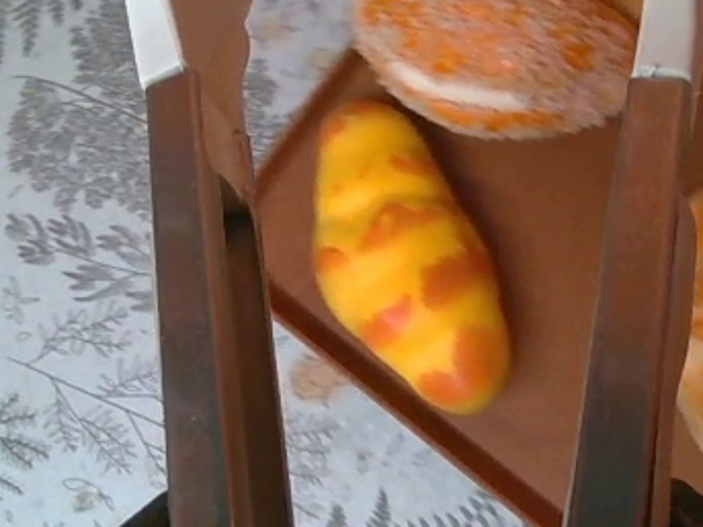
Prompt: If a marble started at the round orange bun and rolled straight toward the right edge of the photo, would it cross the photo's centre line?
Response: no

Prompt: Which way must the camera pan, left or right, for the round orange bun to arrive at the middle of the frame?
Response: right

